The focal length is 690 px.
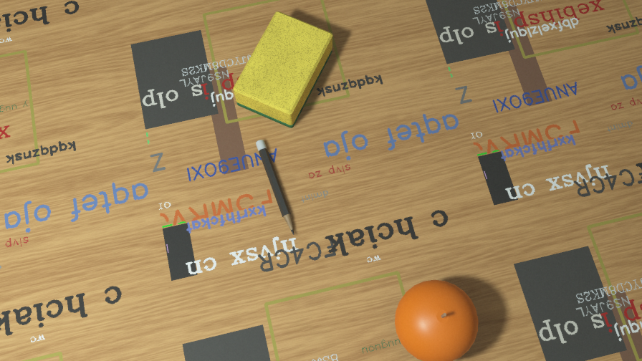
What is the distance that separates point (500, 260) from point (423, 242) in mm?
70

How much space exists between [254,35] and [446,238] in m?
0.276

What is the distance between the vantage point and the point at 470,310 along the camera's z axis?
1.808ft

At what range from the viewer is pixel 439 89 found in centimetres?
67.3

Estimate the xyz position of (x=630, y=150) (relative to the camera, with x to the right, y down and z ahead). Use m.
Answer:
(0.293, -0.029, 0.653)

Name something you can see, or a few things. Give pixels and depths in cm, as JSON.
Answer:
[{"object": "sponge", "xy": [284, 69], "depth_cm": 64.1}, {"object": "pencil", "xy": [274, 183], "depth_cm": 63.4}]

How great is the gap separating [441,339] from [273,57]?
0.296 metres

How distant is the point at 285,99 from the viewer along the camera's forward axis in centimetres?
63.1

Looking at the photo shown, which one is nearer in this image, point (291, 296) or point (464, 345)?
point (464, 345)

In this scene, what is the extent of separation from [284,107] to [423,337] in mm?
238

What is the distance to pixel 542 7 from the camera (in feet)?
2.305

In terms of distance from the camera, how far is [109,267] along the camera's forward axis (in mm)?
616

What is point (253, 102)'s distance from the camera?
0.640 m

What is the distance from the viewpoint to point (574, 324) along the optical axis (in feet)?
1.971

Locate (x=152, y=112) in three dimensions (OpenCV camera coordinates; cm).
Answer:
(-16.2, -6.5, 66.4)

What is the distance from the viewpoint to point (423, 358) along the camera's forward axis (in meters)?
0.554

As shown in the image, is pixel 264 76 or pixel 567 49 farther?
pixel 567 49
